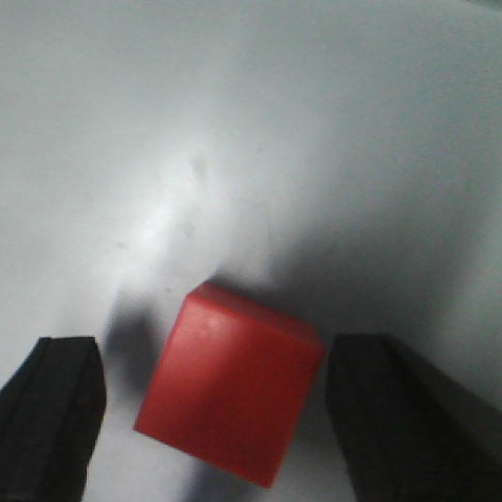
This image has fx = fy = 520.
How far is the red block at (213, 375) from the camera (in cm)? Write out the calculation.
Actual size: about 3.3 cm
Opposite edges: (162, 354), (299, 411)
Size in the image = sqrt((299 - 162)^2 + (411 - 354)^2) = 148 px
Depth = focal length * actual size / size in the image = 520 * 3.3 / 148 = 11.6 cm
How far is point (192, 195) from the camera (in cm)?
16.3
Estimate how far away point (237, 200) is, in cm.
16.1
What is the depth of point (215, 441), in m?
0.116
